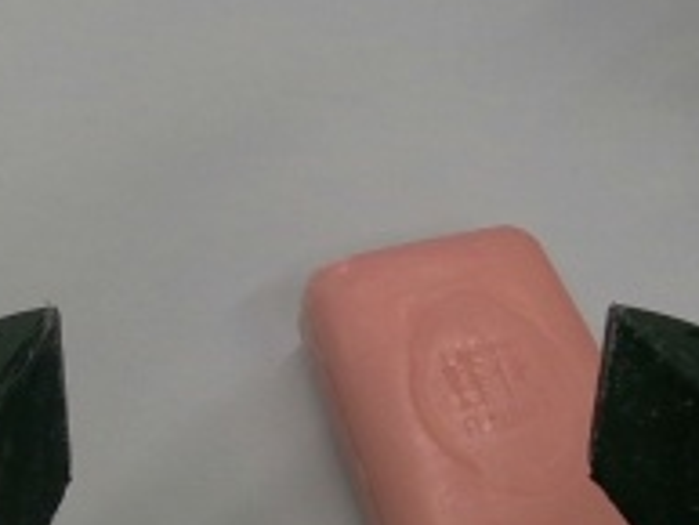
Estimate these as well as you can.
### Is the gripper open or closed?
It is open.

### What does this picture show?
A pink bar of soap lies on a plain light grey surface, with a dark gripper finger at each side of the view.

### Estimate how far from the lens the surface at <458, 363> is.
151 millimeters

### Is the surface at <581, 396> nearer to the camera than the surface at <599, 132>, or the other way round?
the surface at <581, 396>

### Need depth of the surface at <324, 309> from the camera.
158 millimeters

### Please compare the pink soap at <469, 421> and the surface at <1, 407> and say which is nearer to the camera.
the surface at <1, 407>

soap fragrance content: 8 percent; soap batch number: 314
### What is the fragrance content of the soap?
The soap's fragrance content is 8 percent.

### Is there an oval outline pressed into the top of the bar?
Yes, there is an oval outline on its top face.

